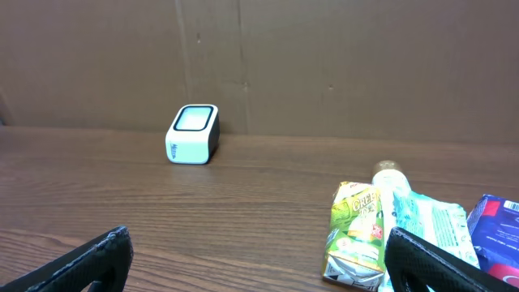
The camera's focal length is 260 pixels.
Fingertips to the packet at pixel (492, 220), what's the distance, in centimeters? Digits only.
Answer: 31
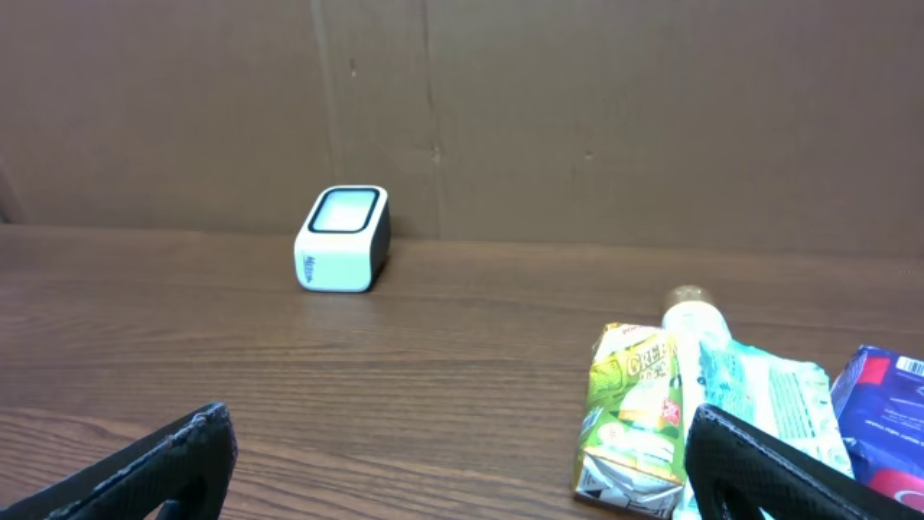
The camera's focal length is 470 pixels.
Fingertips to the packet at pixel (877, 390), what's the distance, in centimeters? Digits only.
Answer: 31
